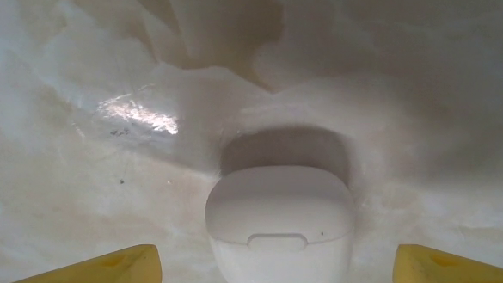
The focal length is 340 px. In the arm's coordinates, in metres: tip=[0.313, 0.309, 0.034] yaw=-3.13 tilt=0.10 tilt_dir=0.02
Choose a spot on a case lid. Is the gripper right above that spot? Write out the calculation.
Case lid: at (289, 202)
Where the gripper would land: (278, 253)
Gap right in the image ≈ 0.002 m
Gap up in the image ≈ 0.015 m
Image right, in the arm's axes = (cos(yaw), sin(yaw)) = (cos(-3.13), sin(-3.13)) = (-1.000, -0.012)
Image up, in the arm's axes = (-sin(yaw), cos(yaw)) = (0.012, -1.000)
Move = gap right · image right + gap up · image up = 0.002 · (-1.000, -0.012) + 0.015 · (0.012, -1.000) = (-0.002, -0.015) m
Target = tip + move = (0.313, 0.309) + (-0.002, -0.015) = (0.311, 0.294) m
Distance to move = √((-0.002)² + (-0.015)²) = 0.015 m
Lined up (within 0.02 m)? 0.015 < 0.02, so yes
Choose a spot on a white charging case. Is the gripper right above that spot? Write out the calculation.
White charging case: at (279, 220)
Where the gripper would land: (278, 253)
Gap right in the image ≈ 0.000 m
Gap up in the image ≈ 0.010 m
Image right, in the arm's axes = (cos(yaw), sin(yaw)) = (cos(-3.13), sin(-3.13)) = (-1.000, -0.012)
Image up, in the arm's axes = (-sin(yaw), cos(yaw)) = (0.012, -1.000)
Move = gap right · image right + gap up · image up = 0.000 · (-1.000, -0.012) + 0.010 · (0.012, -1.000) = (0.000, -0.010) m
Target = tip + move = (0.313, 0.309) + (0.000, -0.010) = (0.313, 0.299) m
Distance to move = √(0.000² + (-0.010)²) = 0.010 m
Lined up (within 0.02 m)? 0.010 < 0.02, so yes
